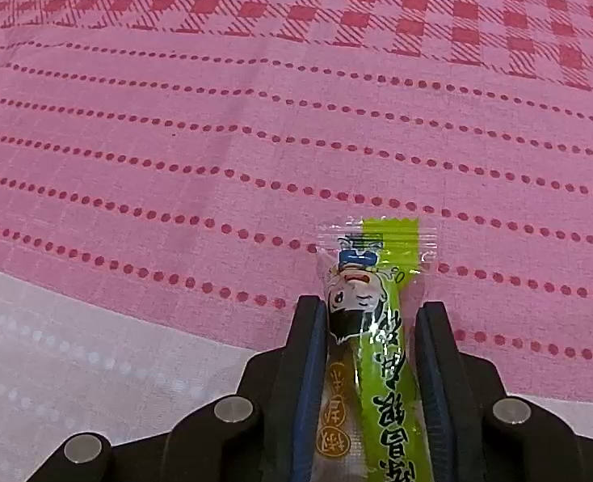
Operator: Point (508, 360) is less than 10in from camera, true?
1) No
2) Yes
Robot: 2)
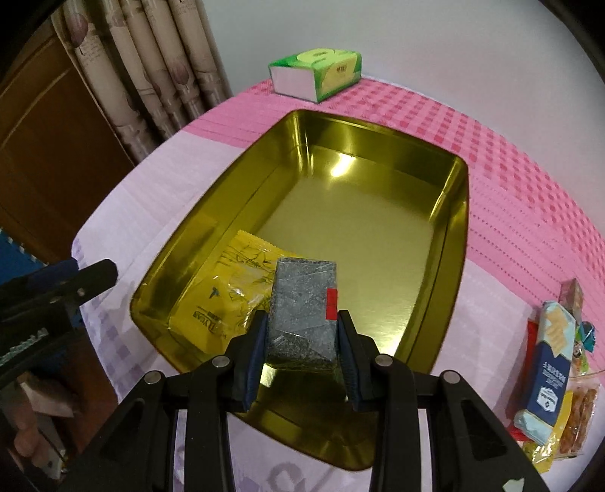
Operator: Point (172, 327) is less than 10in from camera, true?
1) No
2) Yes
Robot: 2)
